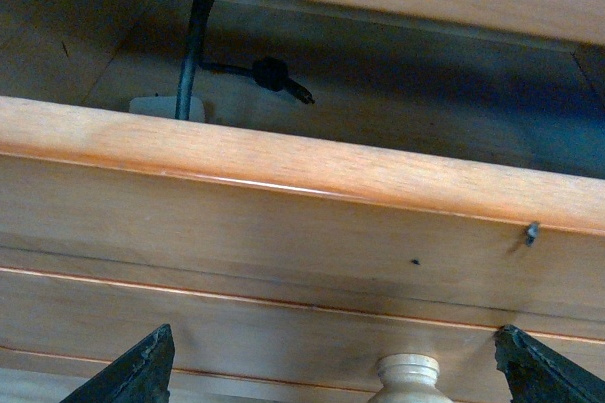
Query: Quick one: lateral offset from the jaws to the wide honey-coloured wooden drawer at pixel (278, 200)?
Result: 0.011 m left
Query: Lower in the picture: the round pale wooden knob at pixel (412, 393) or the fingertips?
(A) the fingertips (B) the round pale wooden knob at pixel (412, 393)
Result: (B)
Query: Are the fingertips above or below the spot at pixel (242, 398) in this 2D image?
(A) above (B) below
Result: (A)
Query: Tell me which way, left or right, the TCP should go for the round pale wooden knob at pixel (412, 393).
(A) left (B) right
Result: (B)
